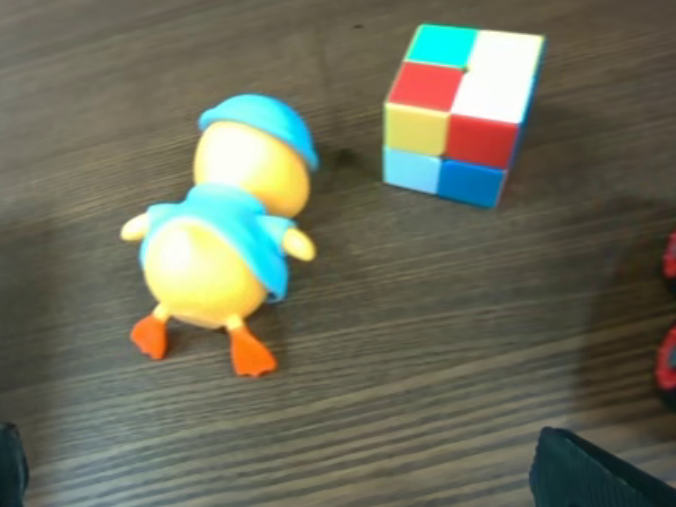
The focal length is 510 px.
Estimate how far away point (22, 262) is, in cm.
25.2
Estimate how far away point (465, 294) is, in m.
0.203
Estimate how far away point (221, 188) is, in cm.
20.4
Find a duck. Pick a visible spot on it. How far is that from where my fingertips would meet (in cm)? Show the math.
Where the fingertips would meet: pixel (281, 450), depth ≈ 9.5 cm
Duck: pixel (218, 239), depth ≈ 18.1 cm
Ahead = object depth − fingertip depth = 18.1 − 9.5 = 8.6 cm
Right of the fingertips ≈ -2.2 cm
Down from the fingertips ≈ -4.3 cm
Total distance = √(ahead² + right² + down²) = √(8.6² + (-2.2)² + (-4.3)²) = 9.9 cm
